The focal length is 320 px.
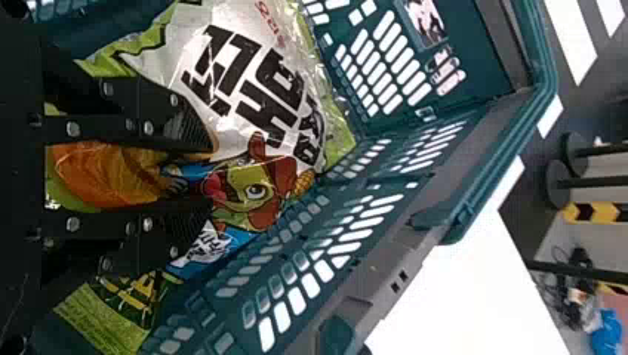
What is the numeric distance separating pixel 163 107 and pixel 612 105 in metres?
3.872

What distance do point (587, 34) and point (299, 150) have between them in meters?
3.500

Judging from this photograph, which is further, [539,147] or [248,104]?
[539,147]

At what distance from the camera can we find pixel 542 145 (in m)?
2.136

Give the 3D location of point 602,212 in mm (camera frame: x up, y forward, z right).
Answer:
(-239, 2088, 1888)

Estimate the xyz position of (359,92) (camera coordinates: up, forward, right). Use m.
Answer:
(0.089, 0.340, 0.048)

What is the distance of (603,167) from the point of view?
2355 millimetres

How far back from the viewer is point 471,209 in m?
0.164

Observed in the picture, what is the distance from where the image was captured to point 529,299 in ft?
1.495

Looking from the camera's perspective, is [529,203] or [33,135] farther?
[529,203]

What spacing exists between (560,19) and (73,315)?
10.588 feet

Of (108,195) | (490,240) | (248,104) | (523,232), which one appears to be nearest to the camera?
(108,195)

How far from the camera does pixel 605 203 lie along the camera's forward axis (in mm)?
2090

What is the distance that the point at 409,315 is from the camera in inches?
13.24

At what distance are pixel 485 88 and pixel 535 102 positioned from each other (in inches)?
1.87

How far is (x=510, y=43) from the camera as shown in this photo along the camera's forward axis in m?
0.236

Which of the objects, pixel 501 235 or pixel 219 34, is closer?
pixel 219 34

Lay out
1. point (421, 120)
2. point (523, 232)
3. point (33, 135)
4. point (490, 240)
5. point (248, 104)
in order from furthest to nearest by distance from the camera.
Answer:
point (523, 232), point (490, 240), point (421, 120), point (248, 104), point (33, 135)

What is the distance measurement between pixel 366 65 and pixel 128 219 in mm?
255

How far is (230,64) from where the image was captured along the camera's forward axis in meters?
0.208

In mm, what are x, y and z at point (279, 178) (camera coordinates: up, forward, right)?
(-2, 243, -26)

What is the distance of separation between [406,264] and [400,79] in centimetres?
20.7

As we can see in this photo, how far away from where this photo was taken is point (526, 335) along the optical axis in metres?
0.446
